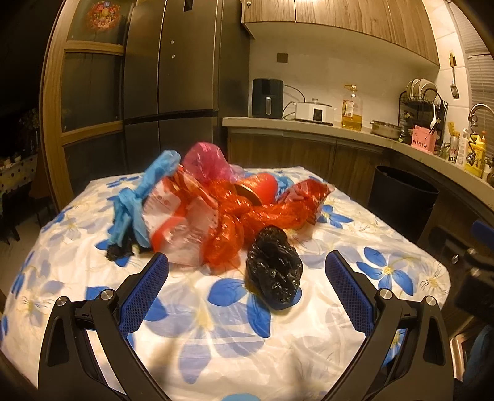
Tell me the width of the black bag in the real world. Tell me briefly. About 6.3 centimeters across.
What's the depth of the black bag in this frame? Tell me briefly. That's 19.2 centimeters.
